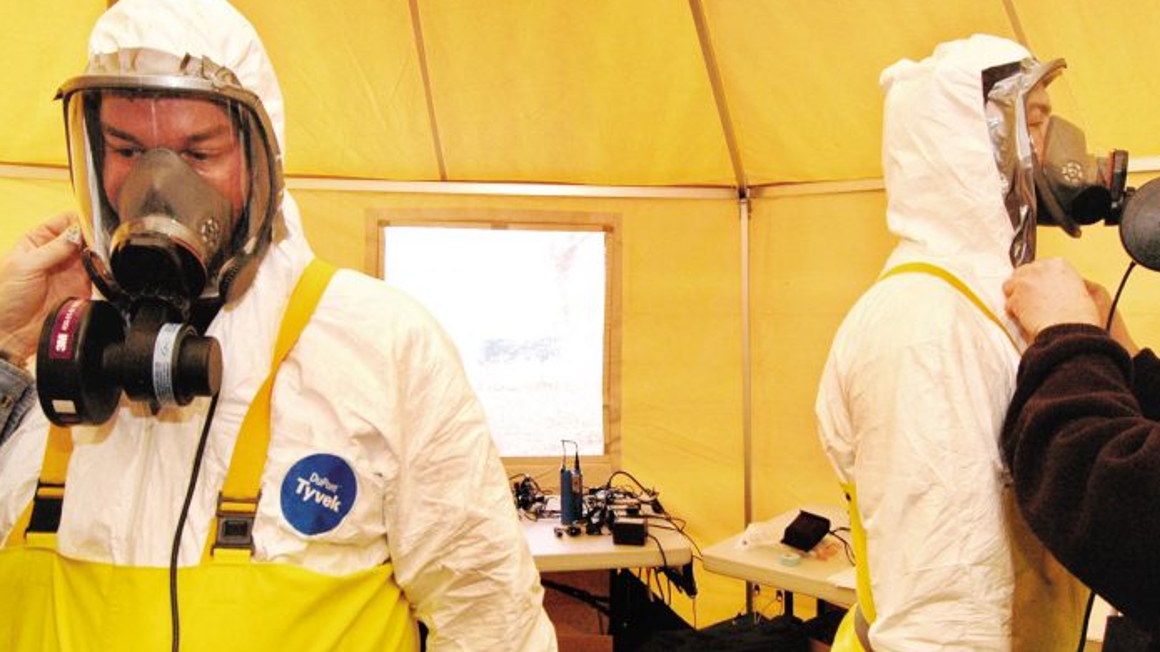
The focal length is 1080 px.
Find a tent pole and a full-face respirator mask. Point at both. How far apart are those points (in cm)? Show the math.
Tent pole: pixel (745, 369), depth: about 259.2 cm
Full-face respirator mask: pixel (156, 230), depth: about 85.4 cm
Gap in the image plane: about 69.2 cm
Depth gap = 259.2 - 85.4 = 173.8 cm
Distance = sqrt(gap in the image plane^2 + depth gap^2) = sqrt(69.2^2 + 173.8^2) = 187.1 cm
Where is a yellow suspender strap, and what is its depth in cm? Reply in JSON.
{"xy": [262, 424], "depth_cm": 89.1}
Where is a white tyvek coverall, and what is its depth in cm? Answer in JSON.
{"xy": [332, 411], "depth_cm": 91.4}
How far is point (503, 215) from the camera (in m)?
2.532
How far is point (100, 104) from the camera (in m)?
0.949
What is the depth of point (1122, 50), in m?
1.864
